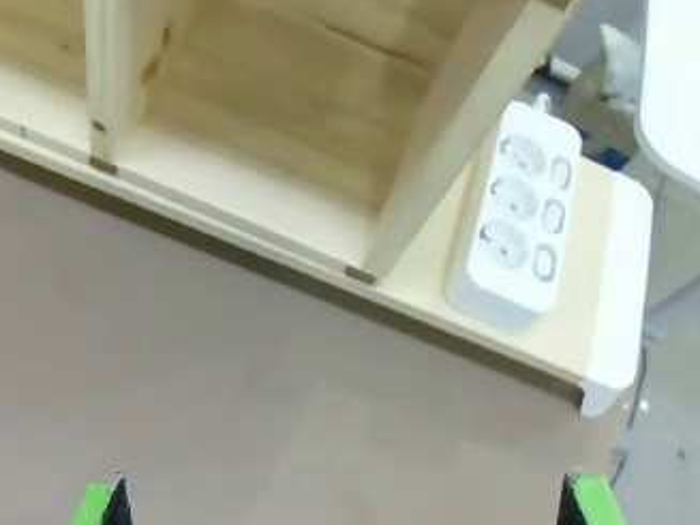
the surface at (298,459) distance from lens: 51.5 centimetres.
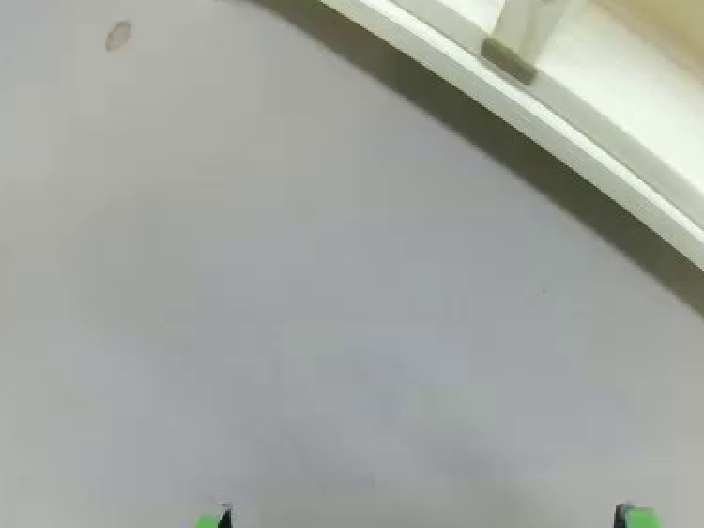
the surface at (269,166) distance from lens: 27.1 centimetres.
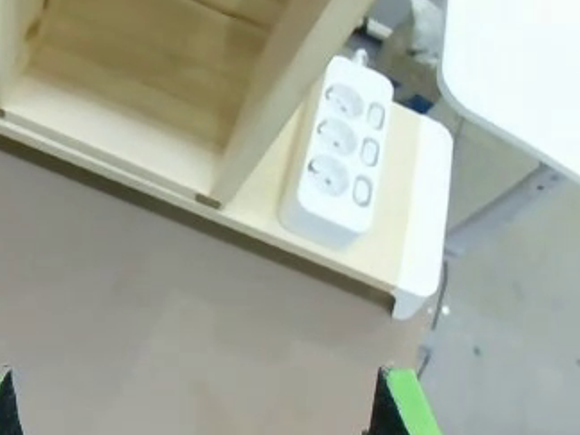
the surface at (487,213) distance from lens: 113.7 centimetres.
